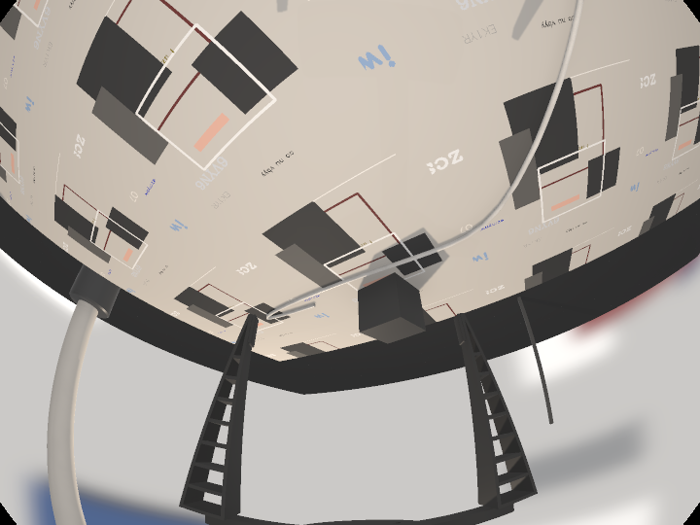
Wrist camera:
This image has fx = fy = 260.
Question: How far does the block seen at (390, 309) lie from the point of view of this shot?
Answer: ~232 mm

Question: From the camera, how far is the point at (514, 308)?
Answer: ~2260 mm

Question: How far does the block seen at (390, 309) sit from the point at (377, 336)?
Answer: ~41 mm

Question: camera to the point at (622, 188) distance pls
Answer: ~149 mm

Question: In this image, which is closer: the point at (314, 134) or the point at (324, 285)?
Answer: the point at (314, 134)

